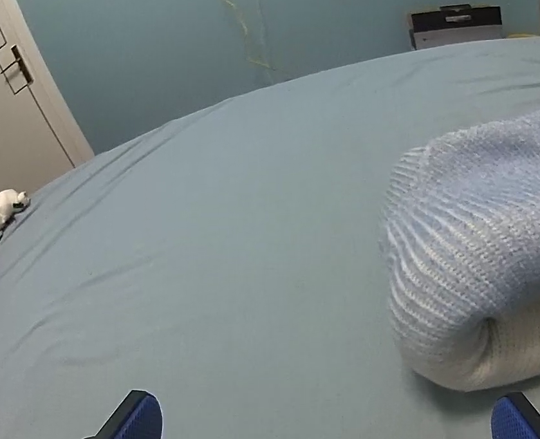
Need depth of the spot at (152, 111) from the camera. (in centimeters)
~175.8 centimetres
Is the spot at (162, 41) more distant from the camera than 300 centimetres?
Nope
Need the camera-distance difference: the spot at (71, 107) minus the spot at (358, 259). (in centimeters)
~133.8 centimetres
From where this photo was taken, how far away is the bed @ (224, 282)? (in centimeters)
~43.4 centimetres
